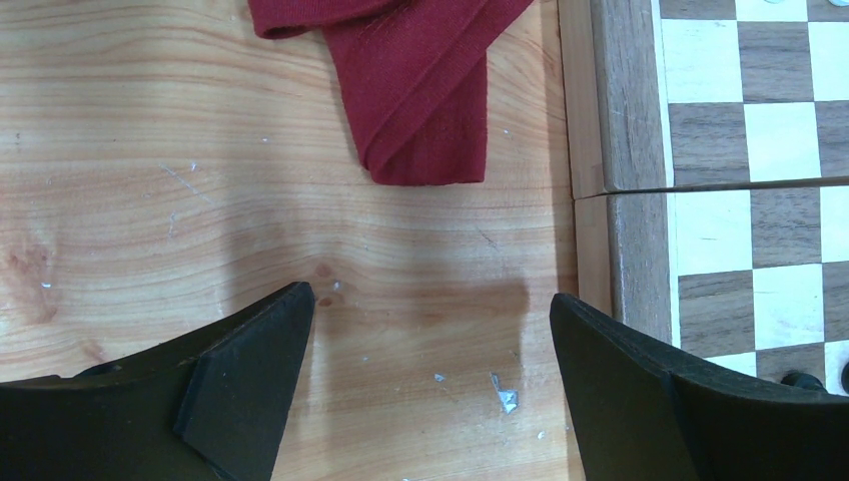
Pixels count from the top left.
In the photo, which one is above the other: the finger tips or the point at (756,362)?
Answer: the finger tips
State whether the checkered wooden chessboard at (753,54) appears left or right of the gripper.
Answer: right
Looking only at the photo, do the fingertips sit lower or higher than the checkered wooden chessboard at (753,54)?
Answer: lower
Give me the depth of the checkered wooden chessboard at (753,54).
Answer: 15.4 cm
